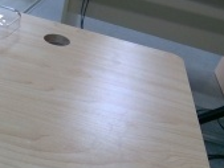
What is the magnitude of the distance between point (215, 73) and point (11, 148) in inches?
85.06

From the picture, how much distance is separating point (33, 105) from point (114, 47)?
0.26 meters

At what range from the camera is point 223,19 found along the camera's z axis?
1548mm

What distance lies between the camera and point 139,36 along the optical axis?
1.65 metres

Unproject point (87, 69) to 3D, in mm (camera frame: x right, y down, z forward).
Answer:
(-40, -23, 468)

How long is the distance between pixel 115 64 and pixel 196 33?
1192 mm

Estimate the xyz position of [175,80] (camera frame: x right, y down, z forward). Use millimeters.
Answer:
(108, -6, 517)

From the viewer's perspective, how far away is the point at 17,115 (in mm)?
329

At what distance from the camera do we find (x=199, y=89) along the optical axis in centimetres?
200.2

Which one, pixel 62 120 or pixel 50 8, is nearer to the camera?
pixel 62 120

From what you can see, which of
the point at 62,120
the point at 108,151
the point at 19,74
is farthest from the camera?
the point at 19,74

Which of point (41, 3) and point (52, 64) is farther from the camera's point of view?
point (41, 3)

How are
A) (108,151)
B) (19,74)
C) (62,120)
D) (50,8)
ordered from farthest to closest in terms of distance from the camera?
(50,8), (19,74), (62,120), (108,151)

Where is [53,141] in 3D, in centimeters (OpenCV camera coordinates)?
(-6.5, 6.3, 31.2)

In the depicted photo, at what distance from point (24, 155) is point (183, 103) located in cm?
26.6

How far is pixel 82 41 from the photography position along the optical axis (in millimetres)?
553

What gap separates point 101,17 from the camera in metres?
1.60

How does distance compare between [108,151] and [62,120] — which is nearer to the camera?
[108,151]

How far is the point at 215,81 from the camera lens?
85.11 inches

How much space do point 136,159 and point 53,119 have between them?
108 millimetres

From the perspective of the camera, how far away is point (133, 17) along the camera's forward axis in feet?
5.21

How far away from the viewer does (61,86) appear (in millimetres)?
406

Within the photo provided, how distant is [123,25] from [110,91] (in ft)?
4.04
